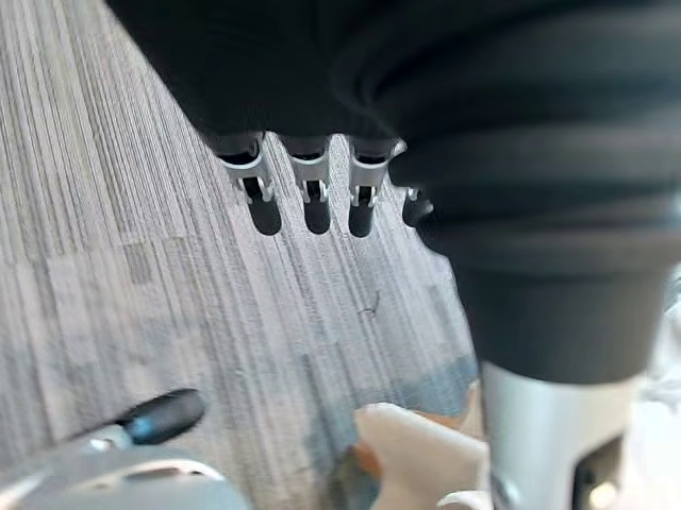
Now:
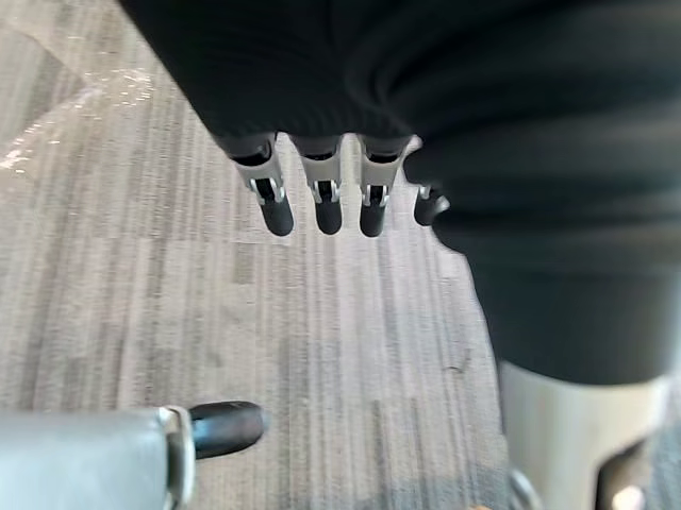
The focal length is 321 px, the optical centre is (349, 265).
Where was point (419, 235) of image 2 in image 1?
hidden
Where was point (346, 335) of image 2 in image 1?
[264, 305]
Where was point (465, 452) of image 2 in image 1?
[387, 373]
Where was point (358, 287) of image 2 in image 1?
[265, 259]
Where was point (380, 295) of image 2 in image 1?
[289, 262]
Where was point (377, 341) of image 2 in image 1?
[294, 304]
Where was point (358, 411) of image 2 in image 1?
[289, 367]
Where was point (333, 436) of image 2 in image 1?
[271, 393]
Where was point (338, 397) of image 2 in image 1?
[269, 361]
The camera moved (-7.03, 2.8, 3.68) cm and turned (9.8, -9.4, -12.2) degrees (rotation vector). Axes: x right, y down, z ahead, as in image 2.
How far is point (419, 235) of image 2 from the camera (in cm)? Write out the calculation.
Same point in image 1: hidden, so can't triangulate
Depth by eye ≈ 58.1 cm
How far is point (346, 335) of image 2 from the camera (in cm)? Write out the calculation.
Same point in image 1: (264, 305)
Lens distortion: small
Corrected for the turn = (264, 305) rotated by (-9.8, 9.4, 12.2) degrees = (304, 346)
Disparity in x = 304 − 346 = -42 px
Pixels from centre = 304 − 349 = -45 px
Depth = (focal length × move right − pixels from centre × move ahead) / disparity = (321 × (-7.03) − (-45) × 3.68) / (-42) = (-2256.63 − (-165.6)) / (-42) = -2091.03 / (-42) = 49.8 cm
